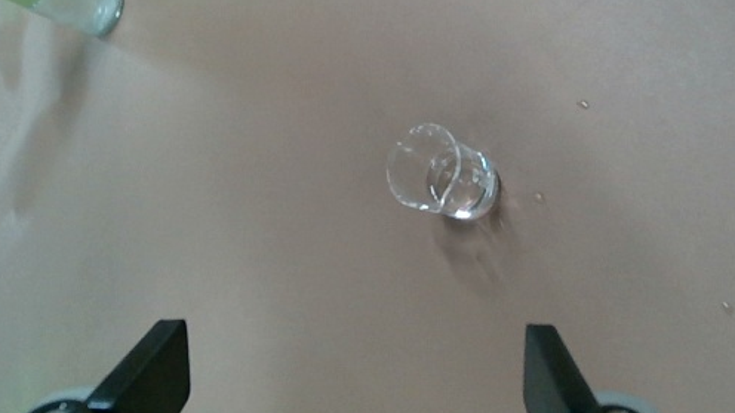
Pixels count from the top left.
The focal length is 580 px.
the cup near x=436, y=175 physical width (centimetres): 5.1
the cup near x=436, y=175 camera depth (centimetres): 37.9
